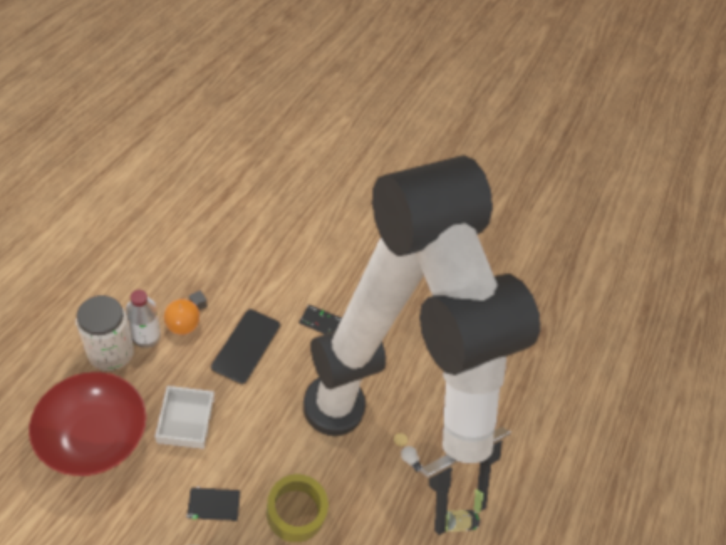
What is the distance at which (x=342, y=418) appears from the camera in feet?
3.948

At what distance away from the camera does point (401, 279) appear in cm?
80.7

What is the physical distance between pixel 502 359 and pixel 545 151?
1.173 m

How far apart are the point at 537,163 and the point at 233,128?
0.765 metres

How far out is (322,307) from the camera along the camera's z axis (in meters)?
1.387

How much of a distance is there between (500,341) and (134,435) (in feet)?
2.348

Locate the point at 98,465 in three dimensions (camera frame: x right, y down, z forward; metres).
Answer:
(-0.448, 0.326, 1.099)

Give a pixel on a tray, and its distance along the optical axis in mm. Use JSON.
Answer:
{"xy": [185, 416], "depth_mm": 1189}

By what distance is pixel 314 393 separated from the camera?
1225 millimetres

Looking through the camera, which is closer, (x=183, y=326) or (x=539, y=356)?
(x=183, y=326)

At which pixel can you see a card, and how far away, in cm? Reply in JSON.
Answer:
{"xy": [213, 503], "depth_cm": 110.4}

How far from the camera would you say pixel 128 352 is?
121.6cm

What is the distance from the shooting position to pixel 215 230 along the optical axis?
4.813ft

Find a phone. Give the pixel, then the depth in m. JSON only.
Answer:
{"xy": [245, 346], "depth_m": 1.293}

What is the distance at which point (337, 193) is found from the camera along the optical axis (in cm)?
159.2

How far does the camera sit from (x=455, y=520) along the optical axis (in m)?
0.851

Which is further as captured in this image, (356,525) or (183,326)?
(183,326)

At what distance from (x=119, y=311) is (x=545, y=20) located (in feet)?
5.393

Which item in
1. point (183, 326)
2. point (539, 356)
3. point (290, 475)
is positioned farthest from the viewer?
point (539, 356)

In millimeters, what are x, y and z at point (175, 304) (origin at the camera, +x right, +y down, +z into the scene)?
(-357, 61, 1263)
